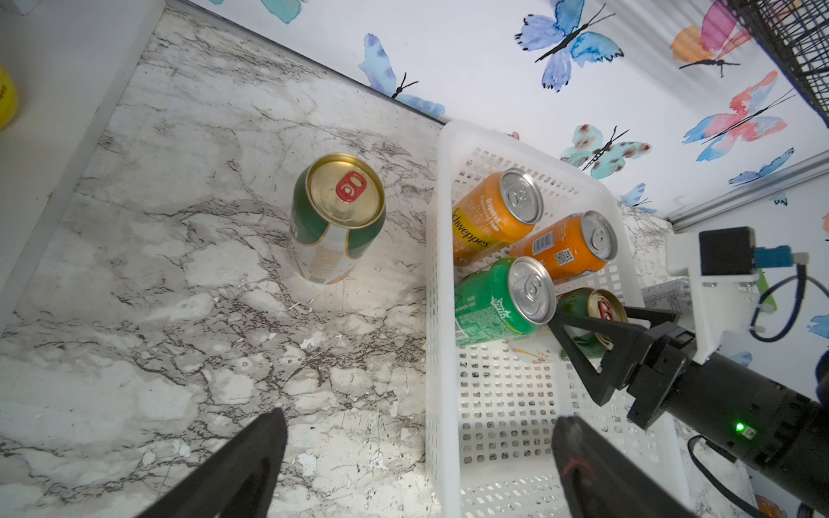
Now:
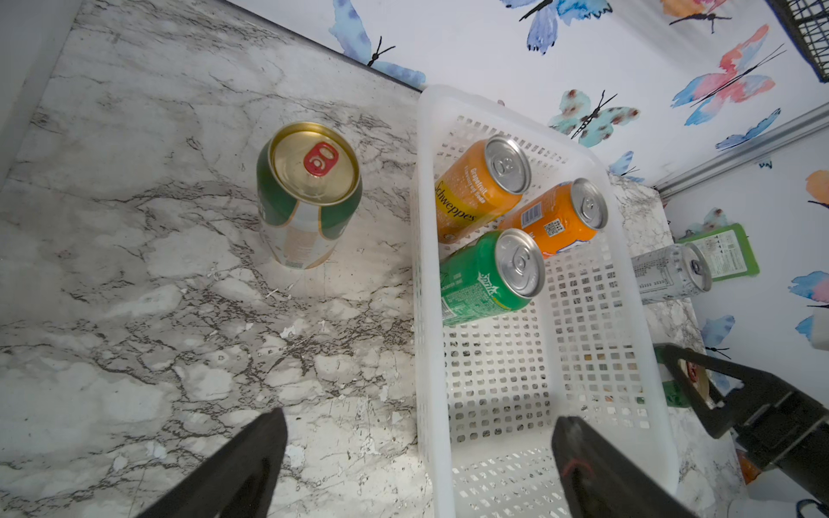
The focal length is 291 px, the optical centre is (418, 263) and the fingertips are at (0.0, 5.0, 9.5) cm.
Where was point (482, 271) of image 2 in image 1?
[495, 295]
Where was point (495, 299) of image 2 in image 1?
[507, 323]
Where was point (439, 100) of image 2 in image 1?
[459, 133]
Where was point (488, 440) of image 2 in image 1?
[495, 463]
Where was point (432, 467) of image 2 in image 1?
[440, 483]
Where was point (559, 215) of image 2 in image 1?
[570, 245]
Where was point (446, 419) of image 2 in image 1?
[456, 434]
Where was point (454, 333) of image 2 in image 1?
[464, 353]
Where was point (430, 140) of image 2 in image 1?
[449, 170]
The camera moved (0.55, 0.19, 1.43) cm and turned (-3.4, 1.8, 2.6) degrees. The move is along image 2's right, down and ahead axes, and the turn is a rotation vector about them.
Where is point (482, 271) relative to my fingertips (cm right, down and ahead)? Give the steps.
Match in image 1: (495, 295)
Lens distortion: small
With the camera's turn undone = (495, 295) rotated by (3.4, -1.8, -2.6) degrees = (486, 274)
Disparity in x = 486 − 482 = 4 px, too small to triangulate
Depth ≈ 22.1 cm
Right of the camera = (x − centre x) × depth / focal length = (482 − 418) × 22.1 / 291 = 4.9 cm
Down from the camera = (y − centre y) × depth / focal length = (271 − 263) × 22.1 / 291 = 0.6 cm
From the fingertips = (right, down, depth) − fingertips = (4.9, 0.6, 22.1) − (0.0, 5.0, 9.5) = (4.9, -4.4, 12.6) cm
Would the fingertips close on that exact spot? no
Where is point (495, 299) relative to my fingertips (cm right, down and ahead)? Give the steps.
Match in image 1: (507, 323)
Lens distortion: small
With the camera's turn undone = (507, 323) rotated by (3.4, -1.8, -2.6) degrees = (498, 301)
Disparity in x = 498 − 495 = 3 px, too small to triangulate
Depth ≈ 22.1 cm
Right of the camera ≈ 5.9 cm
Down from the camera ≈ 2.5 cm
From the fingertips = (right, down, depth) − fingertips = (5.9, 2.5, 22.1) − (0.0, 5.0, 9.5) = (5.9, -2.5, 12.6) cm
Would the fingertips close on that exact spot? no
